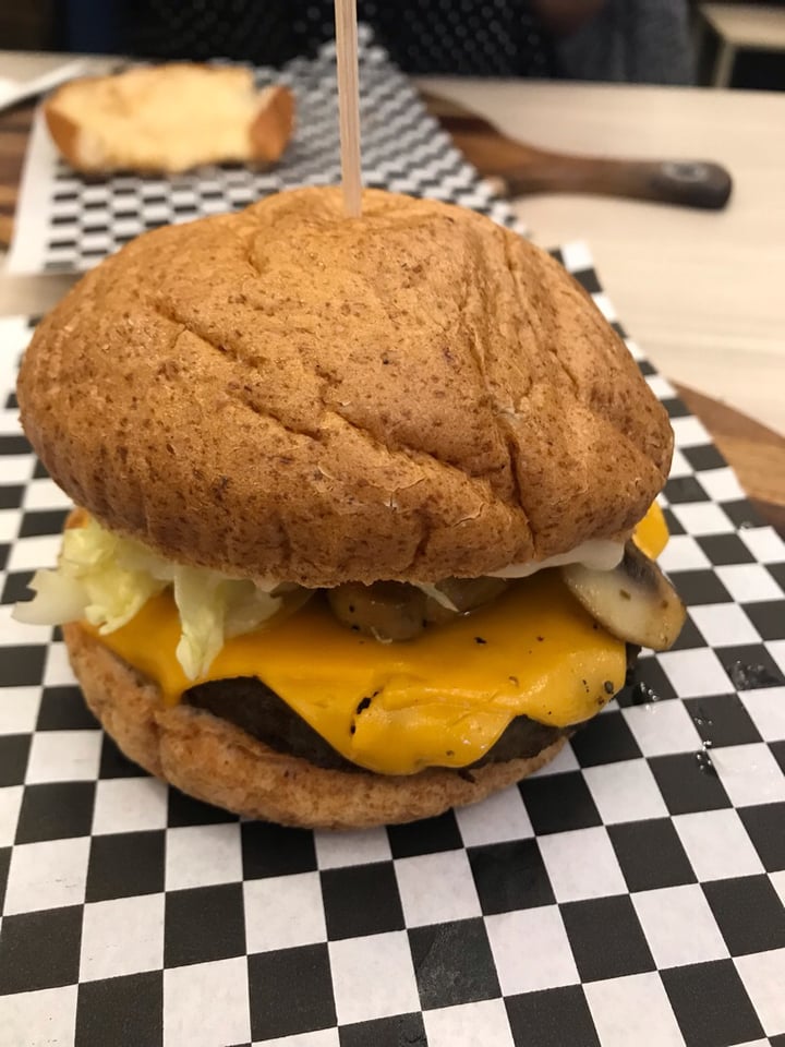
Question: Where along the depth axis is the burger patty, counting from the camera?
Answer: Roughly 0.277 meters from the viewpoint.

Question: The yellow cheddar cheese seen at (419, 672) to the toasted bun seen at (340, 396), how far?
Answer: ~0.058 meters

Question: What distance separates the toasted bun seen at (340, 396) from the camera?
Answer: The depth is 0.251 meters.

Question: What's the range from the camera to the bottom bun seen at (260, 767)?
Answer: The bottom bun seen at (260, 767) sits about 0.281 meters away.

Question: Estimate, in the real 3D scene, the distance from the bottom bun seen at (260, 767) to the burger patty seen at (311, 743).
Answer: Around 0.012 meters.

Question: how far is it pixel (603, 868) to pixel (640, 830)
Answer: Best guess: 0.012 meters.

